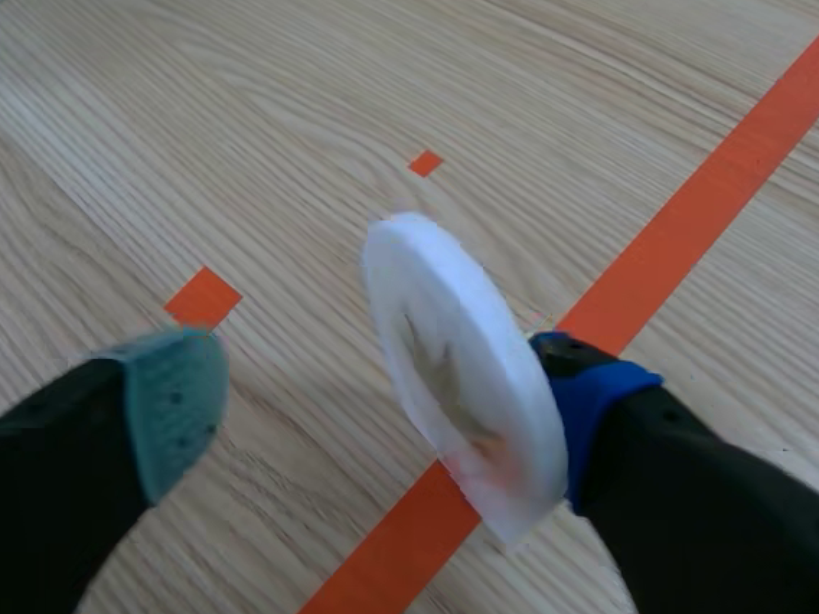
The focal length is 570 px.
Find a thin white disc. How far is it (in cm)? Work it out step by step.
Location: (469, 379)
Opposite edges: (378, 222), (545, 515)
Apparent size = sqrt((545 - 378)^2 + (515 - 222)^2) = 337 px
Physical size ≈ 6.2 cm
Distance from the camera = focal length * physical size / apparent size = 570 * 6.2 / 337 = 10.5 cm
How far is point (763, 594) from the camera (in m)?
0.07
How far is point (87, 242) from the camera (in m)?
0.20
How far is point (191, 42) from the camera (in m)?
0.24
